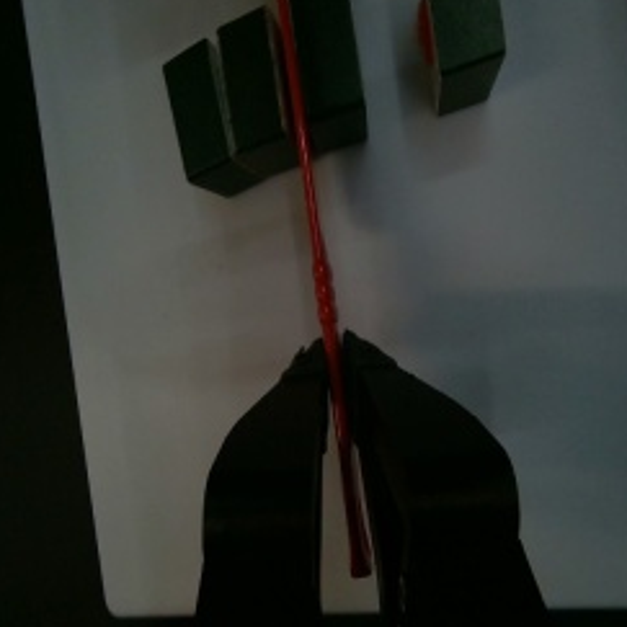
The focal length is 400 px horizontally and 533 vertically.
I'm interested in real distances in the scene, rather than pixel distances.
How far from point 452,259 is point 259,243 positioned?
0.280 feet

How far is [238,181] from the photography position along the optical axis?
0.167m

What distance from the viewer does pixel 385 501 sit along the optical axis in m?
0.107

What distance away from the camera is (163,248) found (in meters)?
0.200

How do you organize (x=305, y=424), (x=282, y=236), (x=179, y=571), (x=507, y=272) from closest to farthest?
(x=305, y=424) < (x=507, y=272) < (x=282, y=236) < (x=179, y=571)

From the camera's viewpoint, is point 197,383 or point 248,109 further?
point 197,383

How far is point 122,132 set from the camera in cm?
20.3

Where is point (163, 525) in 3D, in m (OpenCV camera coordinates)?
(-0.078, 0.082, 0.209)

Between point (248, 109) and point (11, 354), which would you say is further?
point (11, 354)

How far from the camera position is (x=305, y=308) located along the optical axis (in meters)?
0.182

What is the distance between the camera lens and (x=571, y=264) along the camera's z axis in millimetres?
154

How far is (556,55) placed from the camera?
151 mm

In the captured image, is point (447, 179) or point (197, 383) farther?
point (197, 383)

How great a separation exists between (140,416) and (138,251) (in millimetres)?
64

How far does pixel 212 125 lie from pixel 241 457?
0.324 feet

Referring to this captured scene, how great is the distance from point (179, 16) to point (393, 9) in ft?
0.331

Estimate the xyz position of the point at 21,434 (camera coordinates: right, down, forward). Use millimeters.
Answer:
(-169, 53, 233)

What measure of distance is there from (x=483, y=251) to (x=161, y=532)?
18.8 centimetres

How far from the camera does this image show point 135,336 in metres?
0.207

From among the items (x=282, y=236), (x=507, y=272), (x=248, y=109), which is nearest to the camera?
(x=248, y=109)

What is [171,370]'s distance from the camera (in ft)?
0.665

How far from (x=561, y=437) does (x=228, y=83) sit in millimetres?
162

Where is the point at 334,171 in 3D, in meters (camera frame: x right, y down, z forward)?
(0.009, -0.046, 0.175)
